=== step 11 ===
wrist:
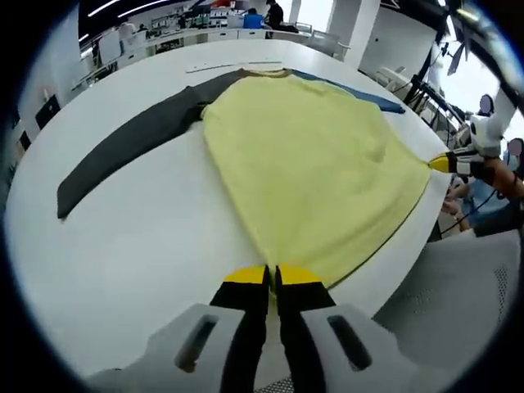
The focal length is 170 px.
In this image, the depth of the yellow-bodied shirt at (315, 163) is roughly 18.2 cm.
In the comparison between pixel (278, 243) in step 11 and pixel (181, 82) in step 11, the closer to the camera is pixel (278, 243) in step 11.
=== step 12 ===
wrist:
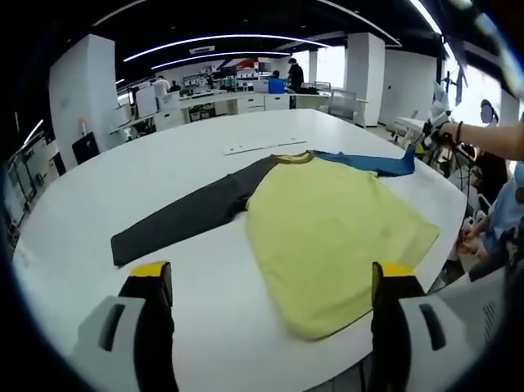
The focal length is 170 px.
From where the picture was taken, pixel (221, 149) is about 55.4 cm away.
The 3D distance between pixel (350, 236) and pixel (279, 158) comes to 29.5 cm.
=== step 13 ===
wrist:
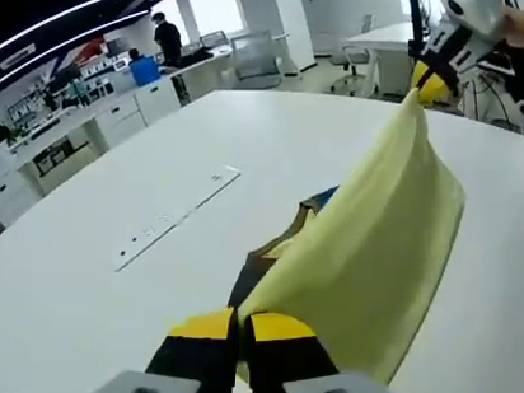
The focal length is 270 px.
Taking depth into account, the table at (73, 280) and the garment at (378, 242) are 47.0 cm apart.
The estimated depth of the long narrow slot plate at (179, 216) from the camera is 45.1 cm.
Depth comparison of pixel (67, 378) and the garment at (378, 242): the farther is pixel (67, 378).
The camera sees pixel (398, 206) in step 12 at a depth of 31.1 cm.
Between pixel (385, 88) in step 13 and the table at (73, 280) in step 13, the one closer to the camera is the table at (73, 280) in step 13.
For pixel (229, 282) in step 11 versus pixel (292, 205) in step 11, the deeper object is pixel (292, 205) in step 11.
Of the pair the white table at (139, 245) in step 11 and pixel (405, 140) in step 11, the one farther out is pixel (405, 140) in step 11.
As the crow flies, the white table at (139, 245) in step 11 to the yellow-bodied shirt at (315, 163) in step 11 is 19.5 cm.
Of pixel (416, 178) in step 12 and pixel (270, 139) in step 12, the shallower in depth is pixel (416, 178) in step 12.
